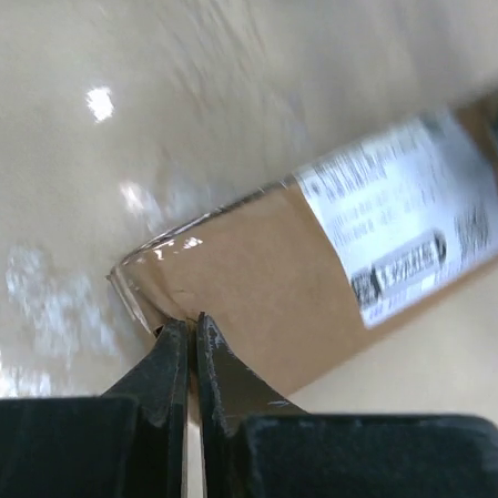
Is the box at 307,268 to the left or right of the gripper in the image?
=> right
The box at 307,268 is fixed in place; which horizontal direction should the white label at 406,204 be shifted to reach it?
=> left
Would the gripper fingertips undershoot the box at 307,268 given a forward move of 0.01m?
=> yes
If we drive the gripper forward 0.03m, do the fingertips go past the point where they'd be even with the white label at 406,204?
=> no
